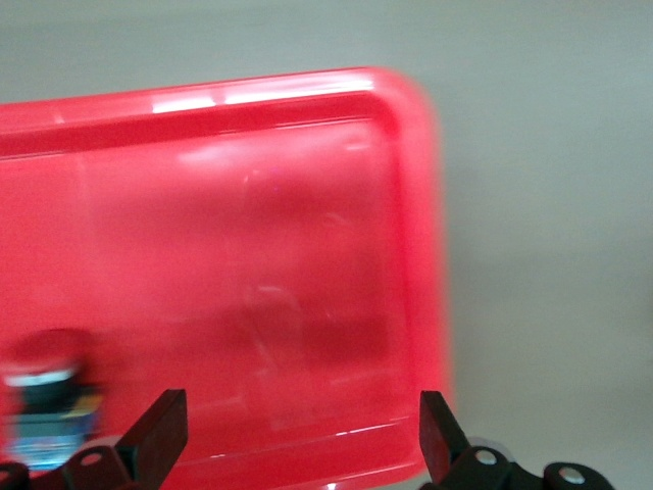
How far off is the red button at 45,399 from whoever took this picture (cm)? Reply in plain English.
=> 22.9 centimeters, roughly.
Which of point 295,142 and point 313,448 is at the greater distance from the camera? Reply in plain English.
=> Point 313,448 sits farther back.
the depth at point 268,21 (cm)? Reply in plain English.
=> Somewhere near 21.8 centimeters.
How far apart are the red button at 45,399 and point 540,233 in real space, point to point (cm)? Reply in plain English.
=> Straight line: 32.6 centimeters.
